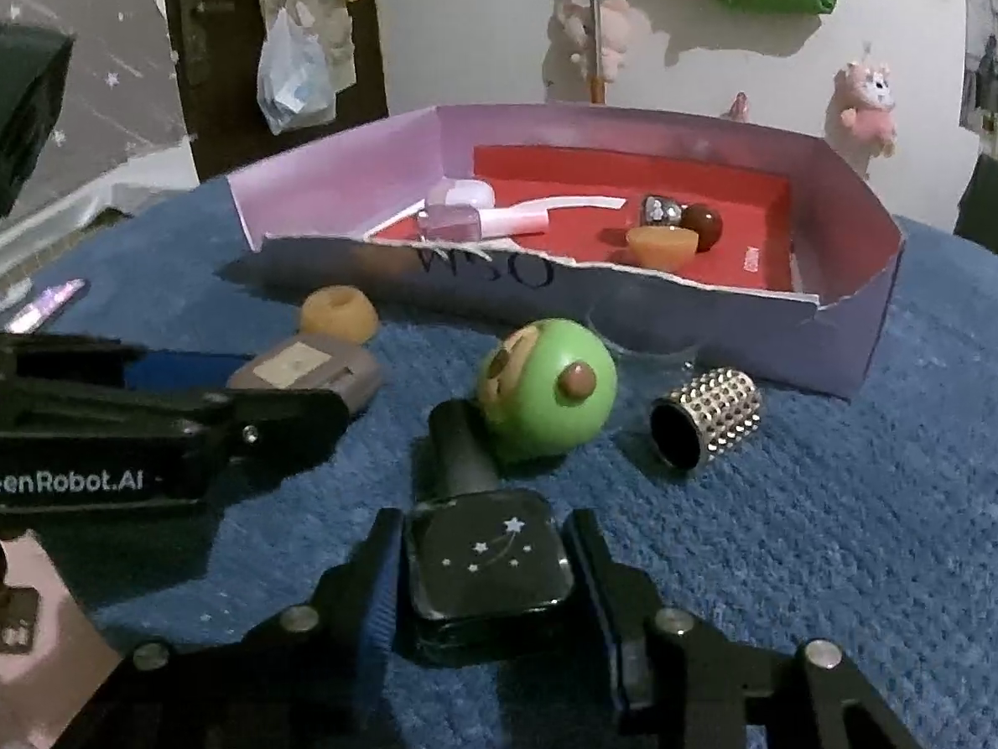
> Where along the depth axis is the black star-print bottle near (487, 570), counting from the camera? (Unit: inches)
Approx. 3.8 inches
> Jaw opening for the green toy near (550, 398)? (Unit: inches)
Approx. 1.5 inches
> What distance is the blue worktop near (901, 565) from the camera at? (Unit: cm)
Approx. 9.9 centimeters
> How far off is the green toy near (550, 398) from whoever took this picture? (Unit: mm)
Approx. 123 millimeters
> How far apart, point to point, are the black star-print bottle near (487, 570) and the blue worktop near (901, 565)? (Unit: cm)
Approx. 11.3 centimeters
